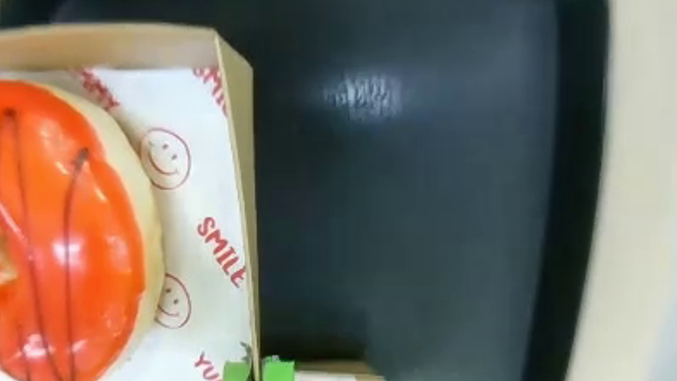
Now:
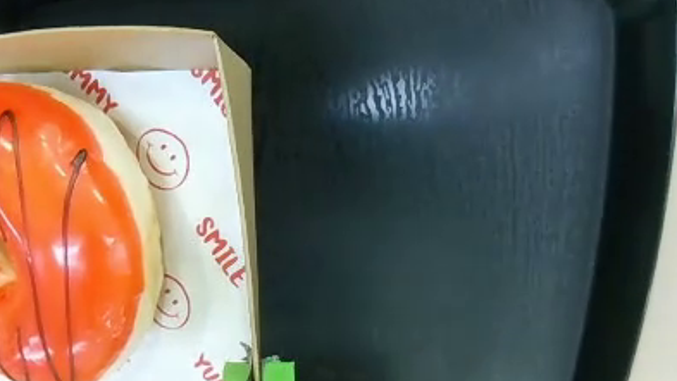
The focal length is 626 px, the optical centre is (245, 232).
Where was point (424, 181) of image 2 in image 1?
[394, 152]
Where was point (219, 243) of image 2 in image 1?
moved
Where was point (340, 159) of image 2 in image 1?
[321, 132]
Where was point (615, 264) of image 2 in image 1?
[566, 227]
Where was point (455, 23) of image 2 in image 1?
[419, 17]
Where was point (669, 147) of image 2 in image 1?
[607, 121]
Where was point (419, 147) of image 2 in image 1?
[389, 122]
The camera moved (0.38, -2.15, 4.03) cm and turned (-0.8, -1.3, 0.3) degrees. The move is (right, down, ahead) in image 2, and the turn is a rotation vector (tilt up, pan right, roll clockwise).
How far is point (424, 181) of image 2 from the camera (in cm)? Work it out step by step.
Same point in image 1: (394, 152)
Lens distortion: small
Corrected for the turn = (394, 152) rotated by (0.8, 1.3, -0.3) degrees = (409, 142)
Parallax in y = 142 - 181 = -39 px
Pixels from centre = 142 - 232 = -90 px
Depth = (focal length * move down - pixels from centre * move ahead) / parallax = (626 * (-2.15) - (-90) * 4.03) / (-39) = (-1345.9 - (-362.7)) / (-39) = -983.2 / (-39) = 25.2 cm
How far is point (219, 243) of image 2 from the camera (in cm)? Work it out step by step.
Same point in image 1: it moved, so can't triangulate
Depth ≈ 16.3 cm
